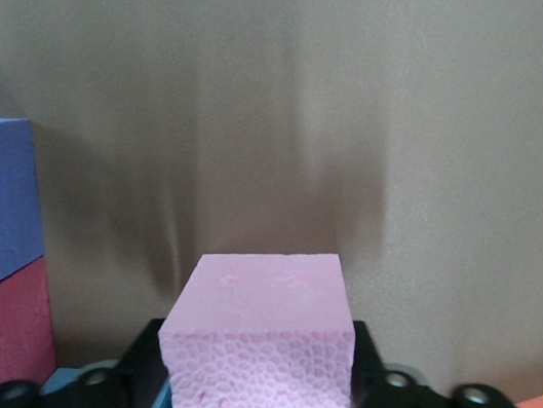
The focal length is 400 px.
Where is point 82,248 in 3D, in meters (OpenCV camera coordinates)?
(-0.084, 0.020, 0.178)

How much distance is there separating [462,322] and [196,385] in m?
0.123

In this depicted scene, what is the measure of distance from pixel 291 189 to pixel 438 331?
0.314 feet

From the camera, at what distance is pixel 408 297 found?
0.583 feet

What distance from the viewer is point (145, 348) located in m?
0.134

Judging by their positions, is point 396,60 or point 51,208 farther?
point 51,208

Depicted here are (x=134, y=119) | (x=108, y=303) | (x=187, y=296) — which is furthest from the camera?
(x=108, y=303)

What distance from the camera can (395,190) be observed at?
0.165 metres

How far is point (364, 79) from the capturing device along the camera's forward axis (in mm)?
155

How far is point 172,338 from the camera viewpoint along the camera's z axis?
12.4cm

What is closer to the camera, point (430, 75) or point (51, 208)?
point (430, 75)

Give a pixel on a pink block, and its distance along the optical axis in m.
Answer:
(257, 344), 0.124 m

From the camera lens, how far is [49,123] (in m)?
0.165

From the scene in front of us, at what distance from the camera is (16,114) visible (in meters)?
0.165

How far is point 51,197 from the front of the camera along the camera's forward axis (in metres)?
0.173

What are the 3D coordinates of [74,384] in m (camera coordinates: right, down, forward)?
(-0.055, 0.050, 0.111)

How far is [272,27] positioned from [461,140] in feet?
0.288

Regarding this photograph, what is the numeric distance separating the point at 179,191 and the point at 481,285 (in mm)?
140
